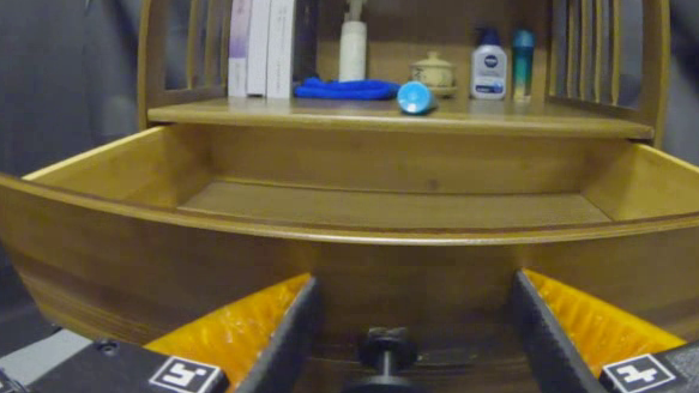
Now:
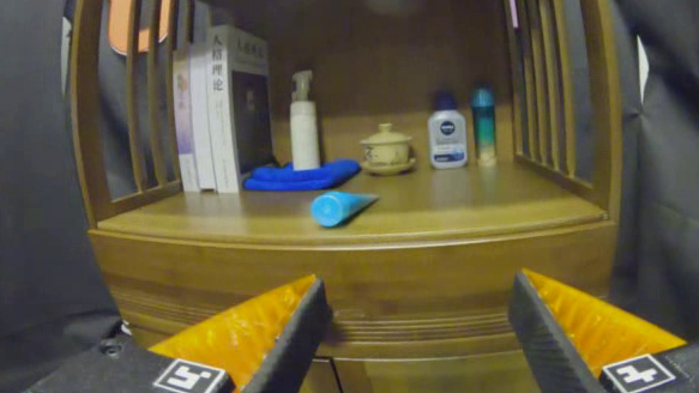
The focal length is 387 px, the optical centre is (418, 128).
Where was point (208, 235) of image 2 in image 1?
[280, 115]
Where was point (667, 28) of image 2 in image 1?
[688, 6]
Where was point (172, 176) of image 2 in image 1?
[219, 79]
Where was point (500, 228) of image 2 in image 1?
[565, 124]
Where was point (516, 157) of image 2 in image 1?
[548, 98]
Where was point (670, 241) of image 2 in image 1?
hidden
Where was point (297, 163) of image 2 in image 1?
[345, 78]
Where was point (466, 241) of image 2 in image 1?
[539, 129]
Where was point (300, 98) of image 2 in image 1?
[353, 19]
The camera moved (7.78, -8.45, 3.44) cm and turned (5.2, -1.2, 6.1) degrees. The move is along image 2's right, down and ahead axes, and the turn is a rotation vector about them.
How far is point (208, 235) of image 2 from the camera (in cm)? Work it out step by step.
Match in image 1: (280, 115)
Lens distortion: too large to triangulate
Estimated depth ≈ 30.9 cm
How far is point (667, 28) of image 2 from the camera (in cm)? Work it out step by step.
Match in image 1: (688, 6)
Lens distortion: too large to triangulate
Estimated depth ≈ 73.3 cm
